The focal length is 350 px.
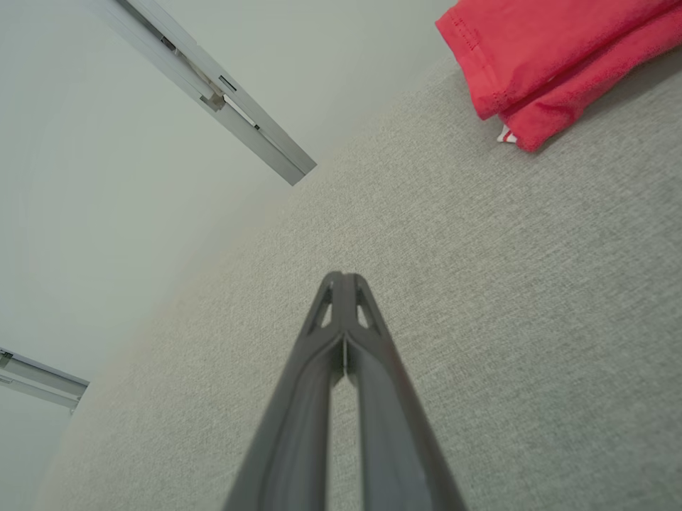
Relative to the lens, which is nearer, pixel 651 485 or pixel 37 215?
pixel 651 485

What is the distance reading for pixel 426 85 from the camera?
0.346 metres

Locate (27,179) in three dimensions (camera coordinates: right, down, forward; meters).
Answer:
(-0.642, -0.155, 0.681)

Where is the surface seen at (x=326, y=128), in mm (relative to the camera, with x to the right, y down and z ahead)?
(-28, -255, 699)

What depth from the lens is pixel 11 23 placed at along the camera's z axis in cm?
52.9

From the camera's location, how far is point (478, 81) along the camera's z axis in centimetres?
21.0

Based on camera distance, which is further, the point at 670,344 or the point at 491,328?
the point at 491,328

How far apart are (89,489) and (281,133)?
2.033 ft

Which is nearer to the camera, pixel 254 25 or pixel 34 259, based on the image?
pixel 254 25

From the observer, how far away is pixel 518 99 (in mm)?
194

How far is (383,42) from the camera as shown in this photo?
0.618 m

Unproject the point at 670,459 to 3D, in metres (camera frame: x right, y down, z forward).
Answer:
(0.102, 0.063, 0.105)

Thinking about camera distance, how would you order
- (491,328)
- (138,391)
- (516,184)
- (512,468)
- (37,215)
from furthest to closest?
(37,215), (138,391), (516,184), (491,328), (512,468)

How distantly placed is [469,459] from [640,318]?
0.084m

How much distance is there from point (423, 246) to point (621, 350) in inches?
4.31

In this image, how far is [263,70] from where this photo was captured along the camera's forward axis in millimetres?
629

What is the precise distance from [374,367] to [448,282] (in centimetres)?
12.8

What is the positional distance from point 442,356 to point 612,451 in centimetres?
7.1

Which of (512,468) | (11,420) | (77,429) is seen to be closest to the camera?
(512,468)

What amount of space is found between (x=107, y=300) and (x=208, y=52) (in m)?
0.676

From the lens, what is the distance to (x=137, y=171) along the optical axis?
2.321ft

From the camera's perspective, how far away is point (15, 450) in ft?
2.818

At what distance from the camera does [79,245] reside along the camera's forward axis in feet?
2.586
